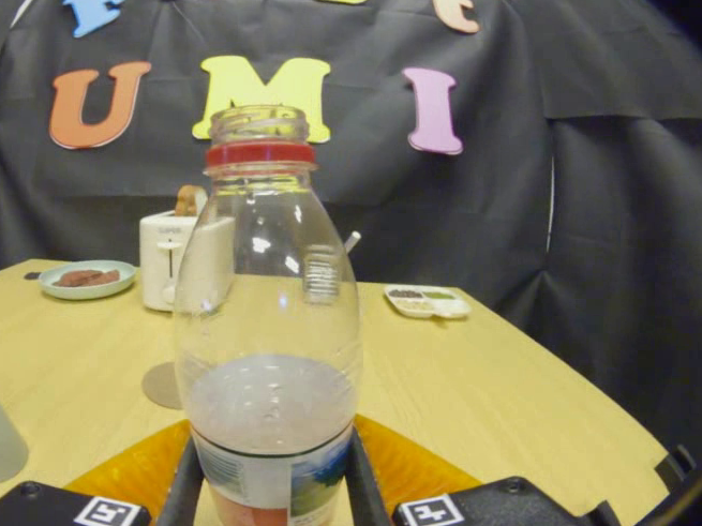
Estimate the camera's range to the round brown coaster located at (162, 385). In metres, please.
About 0.299 metres
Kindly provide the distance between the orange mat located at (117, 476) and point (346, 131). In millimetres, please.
About 868 millimetres
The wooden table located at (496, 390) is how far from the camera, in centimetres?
About 36.9 centimetres
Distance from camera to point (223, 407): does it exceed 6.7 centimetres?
Yes
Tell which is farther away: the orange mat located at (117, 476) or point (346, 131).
Point (346, 131)
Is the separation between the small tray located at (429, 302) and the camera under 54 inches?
Yes
